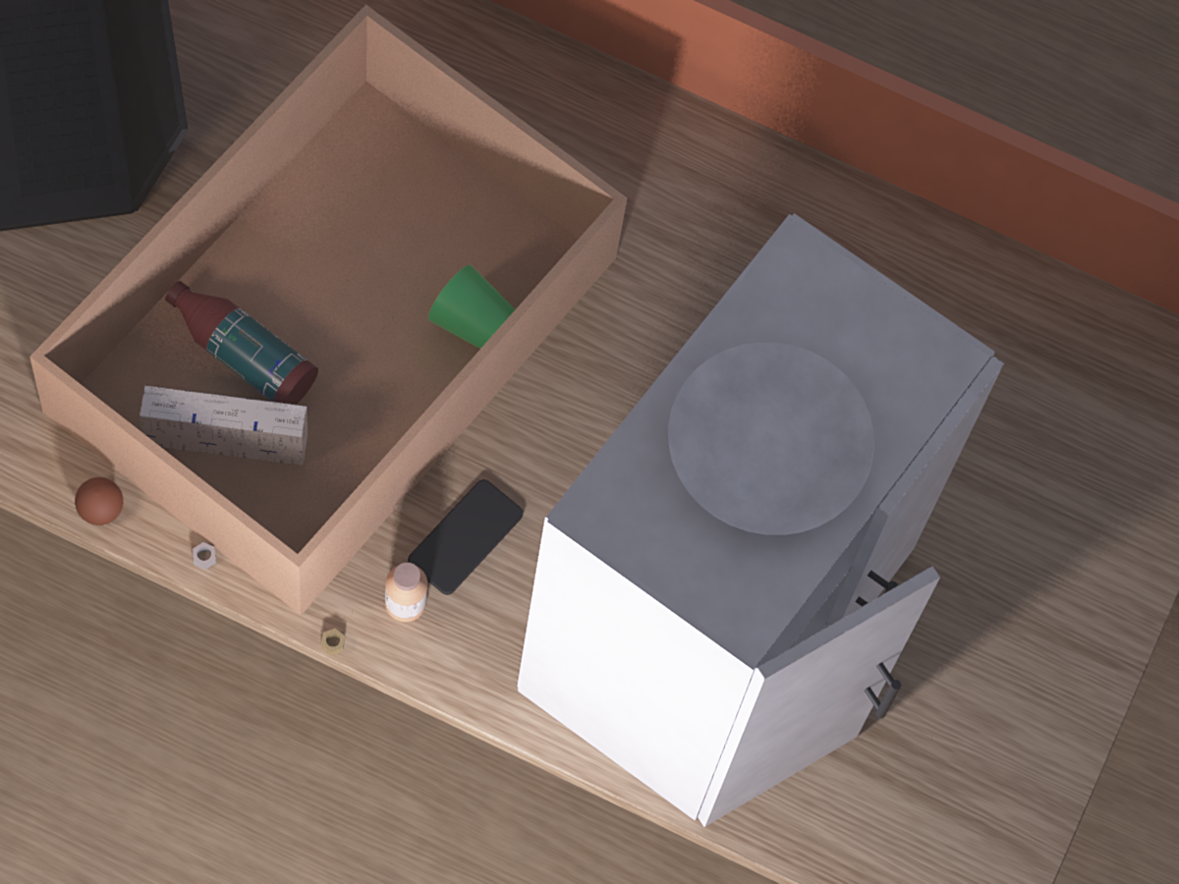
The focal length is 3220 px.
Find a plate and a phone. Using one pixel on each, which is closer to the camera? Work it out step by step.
Plate: at (771, 438), depth: about 326.3 cm
Phone: at (466, 536), depth: about 380.5 cm
Comparison: 326.3 < 380.5
Answer: plate
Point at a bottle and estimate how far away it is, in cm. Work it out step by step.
Pixel: (245, 345)
Edge pixels: (170, 288), (305, 392)
Apparent size = sqrt((305 - 170)^2 + (392 - 288)^2) = 170 px
True size: about 20.8 cm
Distance = focal length * true size / apparent size = 3220 * 20.8 / 170 = 394.0 cm
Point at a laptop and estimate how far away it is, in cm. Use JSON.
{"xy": [84, 107], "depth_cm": 397.1}
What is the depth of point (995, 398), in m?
3.928
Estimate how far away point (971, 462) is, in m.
3.895
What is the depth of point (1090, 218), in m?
3.880
